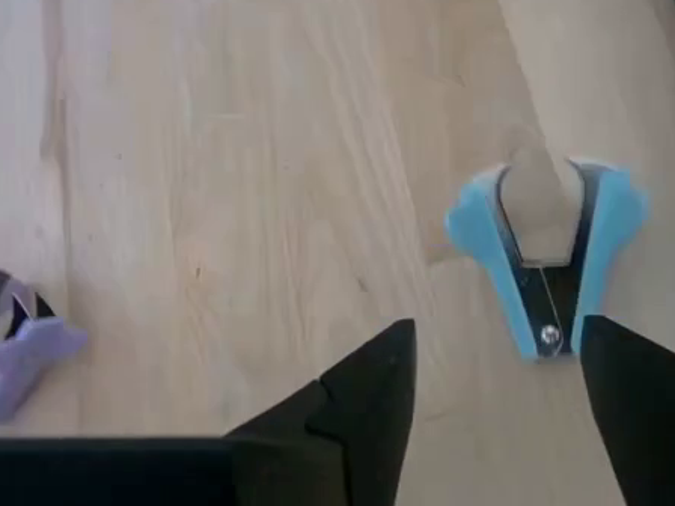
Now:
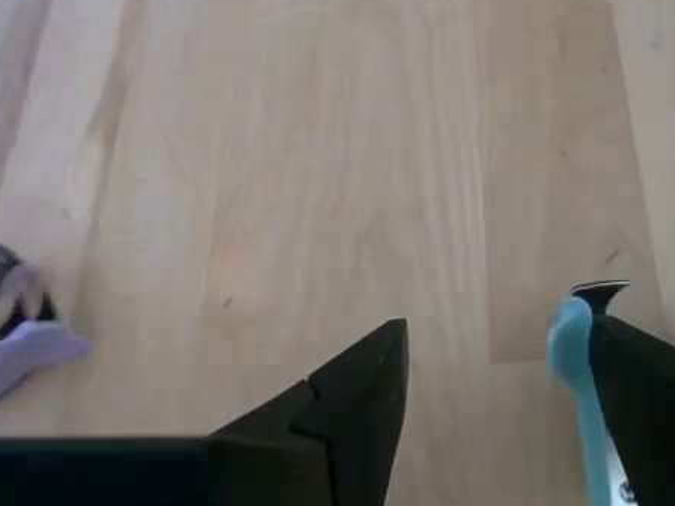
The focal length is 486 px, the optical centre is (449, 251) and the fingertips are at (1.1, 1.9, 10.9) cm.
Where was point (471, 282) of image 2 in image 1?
[398, 203]
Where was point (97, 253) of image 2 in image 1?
[76, 258]
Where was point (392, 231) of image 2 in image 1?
[324, 177]
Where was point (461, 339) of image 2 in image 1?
[398, 253]
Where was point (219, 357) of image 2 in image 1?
[201, 320]
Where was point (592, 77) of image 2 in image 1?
[472, 2]
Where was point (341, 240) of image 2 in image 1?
[282, 197]
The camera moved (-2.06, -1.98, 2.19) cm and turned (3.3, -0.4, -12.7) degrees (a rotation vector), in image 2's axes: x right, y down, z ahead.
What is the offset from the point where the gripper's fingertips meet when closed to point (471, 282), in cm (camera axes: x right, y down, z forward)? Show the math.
Match in image 1: (398, 203)
Lens distortion: small
With the camera's turn undone = (398, 203) rotated by (-3.3, 0.4, 12.7) degrees = (410, 221)
Parallax in x = 410 − 471 = -61 px
Pixels from centre = 410 − 449 = -39 px
Depth = (focal length × move right − pixels from centre × move ahead) / parallax = (486 × (-2.06) − (-39) × 2.19) / (-61) = (-1001.16 − (-85.41)) / (-61) = -915.75 / (-61) = 15.0 cm
Right of the camera = (x − centre x) × depth / focal length = (471 − 449) × 15.0 / 486 = 0.7 cm
Down from the camera = (y − centre y) × depth / focal length = (282 − 251) × 15.0 / 486 = 1.0 cm
From the fingertips = (right, down, depth) − fingertips = (0.7, 1.0, 15.0) − (1.1, 1.9, 10.9) = (-0.4, -0.9, 4.1) cm
Between the fingers? no
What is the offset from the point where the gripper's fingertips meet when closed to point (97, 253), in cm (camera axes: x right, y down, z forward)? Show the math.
Match in image 1: (76, 258)
Lens distortion: small
With the camera's turn undone = (76, 258) rotated by (-3.3, 0.4, 12.7) degrees = (87, 204)
Parallax in y = 204 − 253 = -49 px
Pixels from centre = 204 − 251 = -47 px
Depth = (focal length × move down − pixels from centre × move ahead) / parallax = (486 × (-1.98) − (-47) × 2.19) / (-49) = (-962.28 − (-102.93)) / (-49) = -859.35 / (-49) = 17.5 cm
Right of the camera ≈ -12.9 cm
Down from the camera ≈ 0.1 cm
From the fingertips = (right, down, depth) − fingertips = (-12.9, 0.1, 17.5) − (1.1, 1.9, 10.9) = (-14.0, -1.8, 6.6) cm
Between the fingers? no
